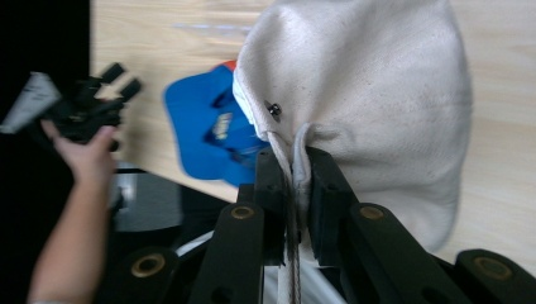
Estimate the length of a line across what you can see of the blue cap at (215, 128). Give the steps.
True span ~ 16.4 cm
Edge pixels: (196, 75), (236, 185)
Apparent span = sqrt((236 - 196)**2 + (185 - 75)**2) = 117 px
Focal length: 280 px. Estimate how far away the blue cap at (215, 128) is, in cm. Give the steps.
Depth = focal length * true span / apparent span = 280 * 16.4 / 117 = 39.2 cm
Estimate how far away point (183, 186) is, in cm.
57.5
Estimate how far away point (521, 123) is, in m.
0.272
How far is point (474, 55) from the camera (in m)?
0.280
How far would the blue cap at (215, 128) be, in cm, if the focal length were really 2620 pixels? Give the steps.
Depth = focal length * true span / apparent span = 2620 * 16.4 / 117 = 367.2 cm
